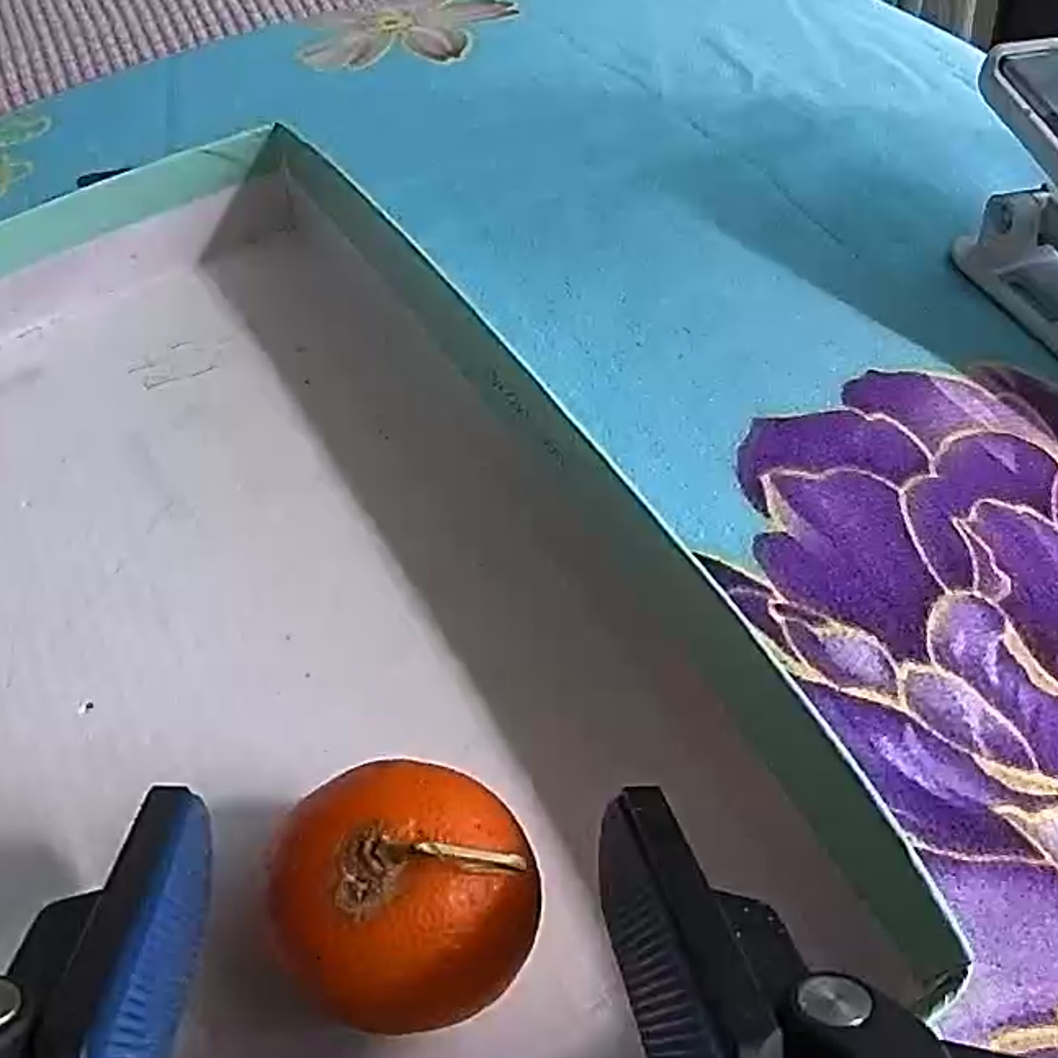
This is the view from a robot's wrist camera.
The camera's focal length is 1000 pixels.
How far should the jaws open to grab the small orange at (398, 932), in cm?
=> 3.3 cm
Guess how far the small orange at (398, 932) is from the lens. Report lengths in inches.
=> 4.4 in
